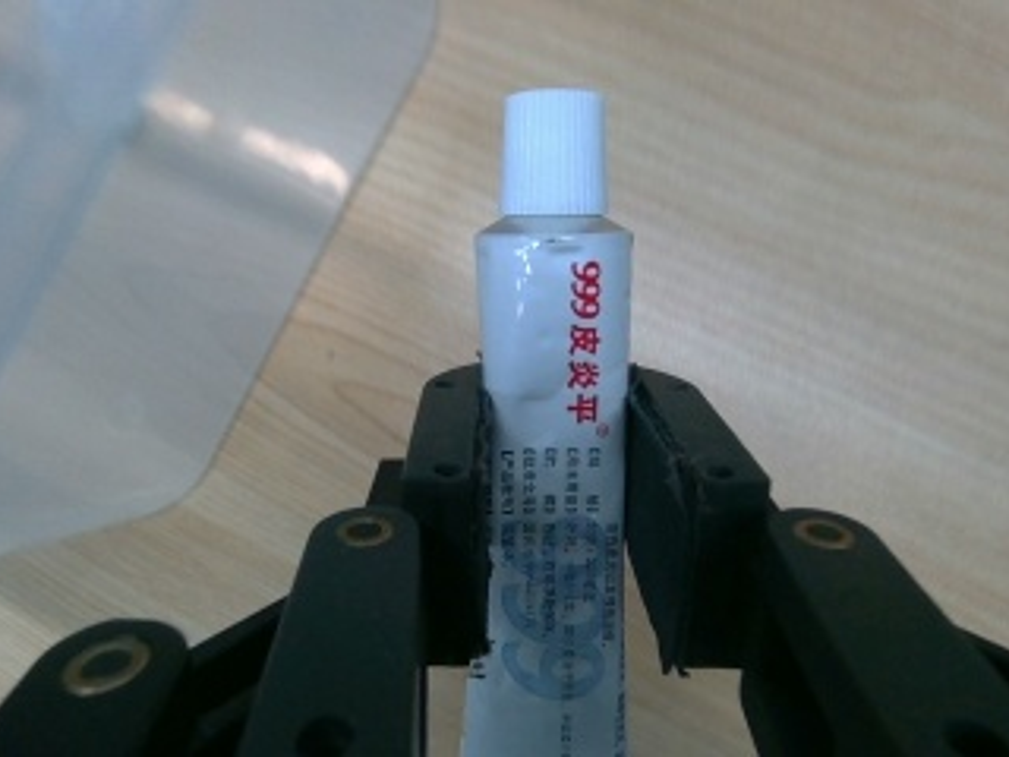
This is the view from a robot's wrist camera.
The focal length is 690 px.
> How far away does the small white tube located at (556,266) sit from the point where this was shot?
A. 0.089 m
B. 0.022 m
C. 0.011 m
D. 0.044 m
A. 0.089 m
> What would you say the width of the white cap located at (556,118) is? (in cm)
1.3 cm.
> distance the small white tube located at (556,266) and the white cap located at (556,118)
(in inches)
0.8 in.
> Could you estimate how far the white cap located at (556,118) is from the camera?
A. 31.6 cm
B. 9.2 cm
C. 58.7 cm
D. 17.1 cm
B. 9.2 cm
